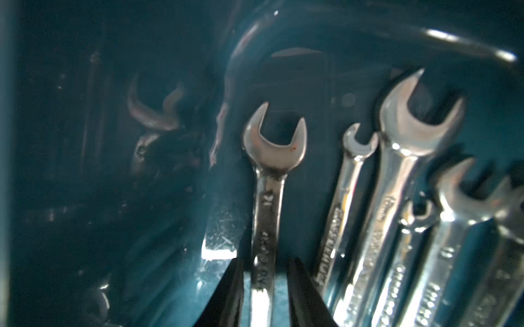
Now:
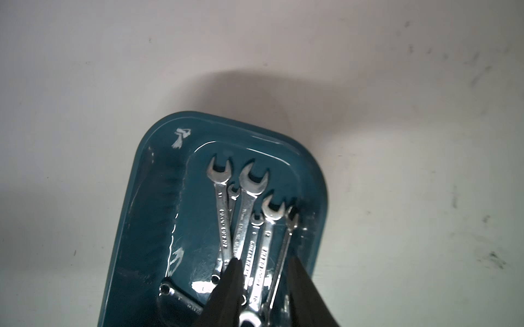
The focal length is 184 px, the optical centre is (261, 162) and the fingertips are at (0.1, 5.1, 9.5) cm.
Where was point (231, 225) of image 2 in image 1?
[347, 229]
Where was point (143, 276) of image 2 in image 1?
out of view
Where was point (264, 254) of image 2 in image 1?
[430, 298]
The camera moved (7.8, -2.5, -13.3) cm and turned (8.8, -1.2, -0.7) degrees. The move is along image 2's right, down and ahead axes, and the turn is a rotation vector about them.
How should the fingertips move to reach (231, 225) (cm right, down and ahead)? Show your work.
Match in image 1: (347, 229)
Lens distortion: small
Corrected for the turn = (347, 229) rotated by (-8.8, 1.2, 0.7) degrees = (357, 265)
Parallax in x = 357 - 231 = 126 px
Pixels from centre = 357 - 261 = 96 px
Depth = (focal length * move right - pixels from centre * move ahead) / parallax = (184 * 7.8 - 96 * (-13.3)) / 126 = (1435.2 - (-1276.8)) / 126 = 2712 / 126 = 21.5 cm
Right of the camera ~ -3.5 cm
Down from the camera ~ 6.9 cm
From the fingertips = (right, down, depth) - fingertips = (-3.5, 6.9, 21.5) - (0.1, 5.1, 9.5) = (-3.6, 1.8, 12.0) cm
Between the fingers? no
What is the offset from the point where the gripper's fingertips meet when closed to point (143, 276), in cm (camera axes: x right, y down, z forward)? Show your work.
Match in image 1: out of view, so can't triangulate
Depth by eye ~ 19.4 cm
Right of the camera ~ -12.5 cm
Down from the camera ~ 11.3 cm
From the fingertips = (right, down, depth) - fingertips = (-12.5, 11.3, 19.4) - (0.1, 5.1, 9.5) = (-12.6, 6.2, 9.9) cm
Between the fingers? no
